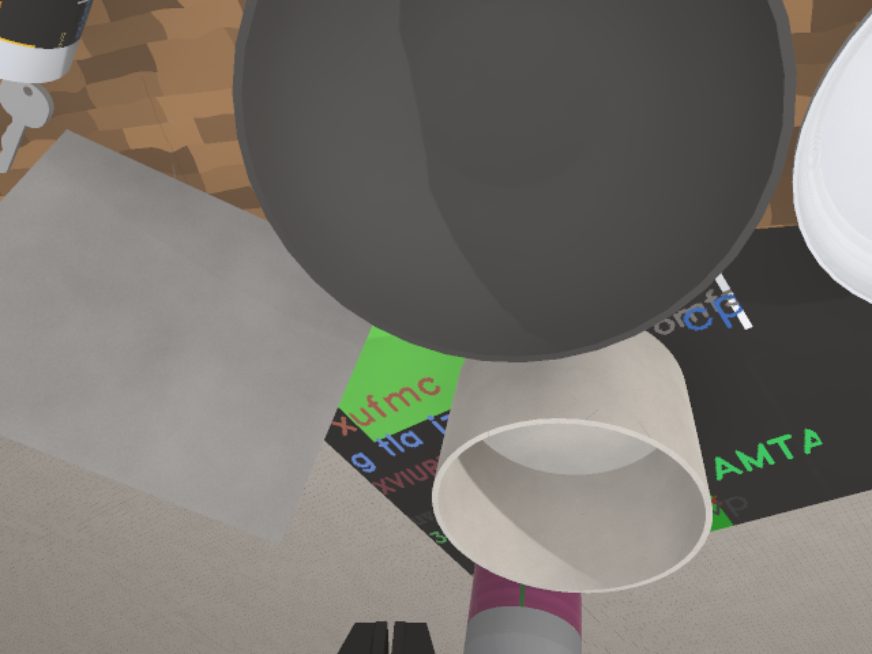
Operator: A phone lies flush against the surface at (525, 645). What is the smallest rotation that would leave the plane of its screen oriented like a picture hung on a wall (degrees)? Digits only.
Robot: 31
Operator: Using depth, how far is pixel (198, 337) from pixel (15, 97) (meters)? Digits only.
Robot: 0.13
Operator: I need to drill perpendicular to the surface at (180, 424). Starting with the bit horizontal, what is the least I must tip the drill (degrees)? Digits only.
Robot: 19
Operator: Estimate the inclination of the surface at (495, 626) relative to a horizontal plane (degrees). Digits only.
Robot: 89
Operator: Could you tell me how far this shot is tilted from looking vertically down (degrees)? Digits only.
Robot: 39
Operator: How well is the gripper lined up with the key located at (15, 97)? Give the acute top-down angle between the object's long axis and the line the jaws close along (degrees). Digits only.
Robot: 49
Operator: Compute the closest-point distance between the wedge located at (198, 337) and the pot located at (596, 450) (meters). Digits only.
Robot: 0.05
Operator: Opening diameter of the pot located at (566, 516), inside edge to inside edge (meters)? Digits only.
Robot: 0.11
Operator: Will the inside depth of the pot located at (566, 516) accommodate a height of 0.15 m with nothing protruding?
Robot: No.
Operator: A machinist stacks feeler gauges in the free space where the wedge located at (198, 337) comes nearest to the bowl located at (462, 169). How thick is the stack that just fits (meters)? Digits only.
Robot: 0.03
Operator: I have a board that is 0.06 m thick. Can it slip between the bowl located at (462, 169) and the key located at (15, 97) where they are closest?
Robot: Yes.
